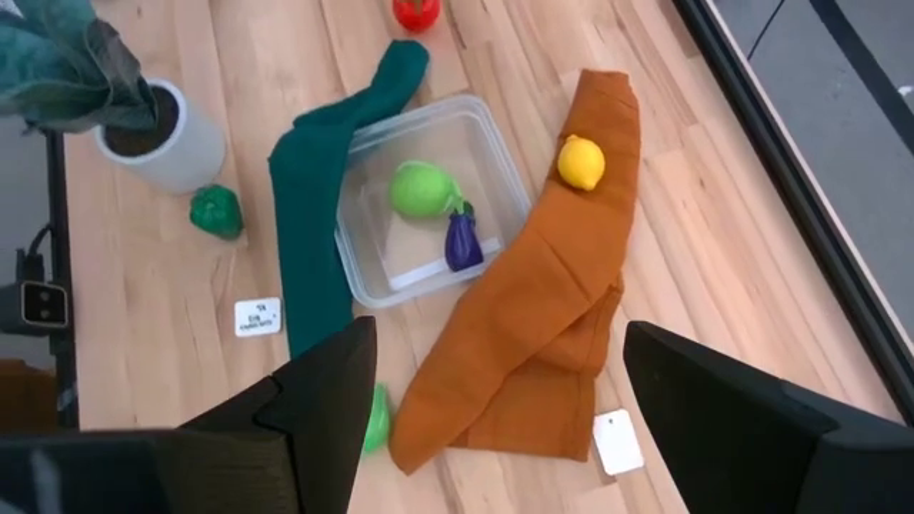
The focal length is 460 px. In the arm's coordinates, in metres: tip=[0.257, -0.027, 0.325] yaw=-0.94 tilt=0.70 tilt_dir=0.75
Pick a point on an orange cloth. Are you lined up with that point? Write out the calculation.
Orange cloth: at (500, 394)
Where the gripper would land if lowered vertically: (502, 400)
Offset right in the picture ≈ -0.001 m
Offset up in the picture ≈ 0.005 m
Picture right, in the arm's axes = (cos(yaw), sin(yaw)) = (cos(-0.94), sin(-0.94)) = (0.590, -0.808)
Picture up, in the arm's axes = (-sin(yaw), cos(yaw)) = (0.808, 0.590)
Move = offset right × picture right + offset up × picture up = -0.001 × (0.590, -0.808) + 0.005 × (0.808, 0.590) = (0.003, 0.004) m
New position = tip + move = (0.257, -0.027) + (0.003, 0.004) = (0.260, -0.023) m
Length of the move = √(0.003² + 0.004²) = 0.005 m
Lined up (within 0.02 m)? 0.005 < 0.02, so yes
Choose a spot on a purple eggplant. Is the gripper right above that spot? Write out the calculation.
Purple eggplant: at (461, 243)
Where the gripper would land if lowered vertically: (502, 400)
Offset right in the picture ≈ -0.033 m
Offset up in the picture ≈ 0.139 m
Picture right, in the arm's axes = (cos(yaw), sin(yaw)) = (cos(-0.94), sin(-0.94)) = (0.590, -0.808)
Picture up, in the arm's axes = (-sin(yaw), cos(yaw)) = (0.808, 0.590)
Move = offset right × picture right + offset up × picture up = -0.033 × (0.590, -0.808) + 0.139 × (0.808, 0.590) = (0.093, 0.109) m
New position = tip + move = (0.257, -0.027) + (0.093, 0.109) = (0.350, 0.082) m
Length of the move = √(0.093² + 0.109²) = 0.143 m
Lined up (within 0.02 m)? 0.143 ≥ 0.02, so no
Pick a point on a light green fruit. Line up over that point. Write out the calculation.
Light green fruit: at (426, 197)
Where the gripper would land if lowered vertically: (502, 400)
Offset right in the picture ≈ -0.065 m
Offset up in the picture ≈ 0.182 m
Picture right, in the arm's axes = (cos(yaw), sin(yaw)) = (cos(-0.94), sin(-0.94)) = (0.590, -0.808)
Picture up, in the arm's axes = (-sin(yaw), cos(yaw)) = (0.808, 0.590)
Move = offset right × picture right + offset up × picture up = -0.065 × (0.590, -0.808) + 0.182 × (0.808, 0.590) = (0.109, 0.160) m
New position = tip + move = (0.257, -0.027) + (0.109, 0.160) = (0.366, 0.133) m
Length of the move = √(0.109² + 0.160²) = 0.194 m
Lined up already (within 0.02 m)? 0.194 ≥ 0.02, so no
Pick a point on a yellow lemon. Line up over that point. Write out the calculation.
Yellow lemon: at (581, 163)
Where the gripper would land if lowered vertically: (502, 400)
Offset right in the picture ≈ 0.084 m
Offset up in the picture ≈ 0.215 m
Picture right, in the arm's axes = (cos(yaw), sin(yaw)) = (cos(-0.94), sin(-0.94)) = (0.590, -0.808)
Picture up, in the arm's axes = (-sin(yaw), cos(yaw)) = (0.808, 0.590)
Move = offset right × picture right + offset up × picture up = 0.084 × (0.590, -0.808) + 0.215 × (0.808, 0.590) = (0.223, 0.059) m
New position = tip + move = (0.257, -0.027) + (0.223, 0.059) = (0.480, 0.032) m
Length of the move = √(0.223² + 0.059²) = 0.231 m
Lined up already (within 0.02 m)? 0.231 ≥ 0.02, so no
